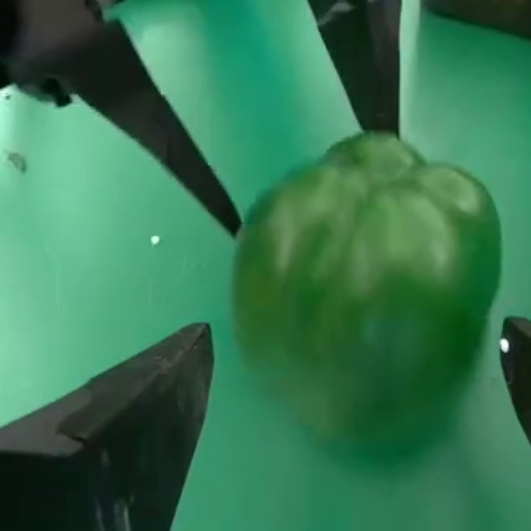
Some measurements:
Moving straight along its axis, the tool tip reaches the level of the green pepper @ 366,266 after 1.3 centimetres.
